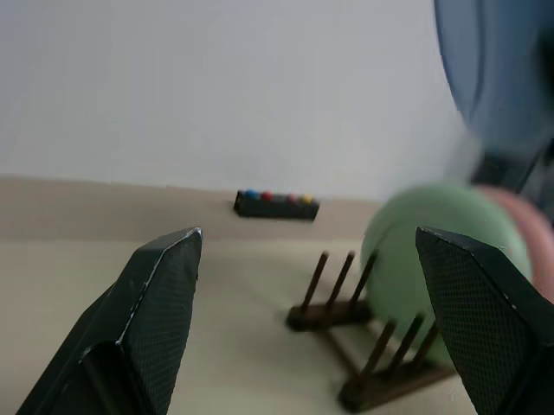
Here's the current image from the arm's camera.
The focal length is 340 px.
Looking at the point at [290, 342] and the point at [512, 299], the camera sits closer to the point at [512, 299].
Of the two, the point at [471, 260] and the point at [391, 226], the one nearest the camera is the point at [471, 260].
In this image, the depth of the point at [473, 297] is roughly 7.4 centimeters.
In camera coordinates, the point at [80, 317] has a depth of 6.3 centimeters.
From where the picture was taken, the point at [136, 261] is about 7.3 centimeters away.
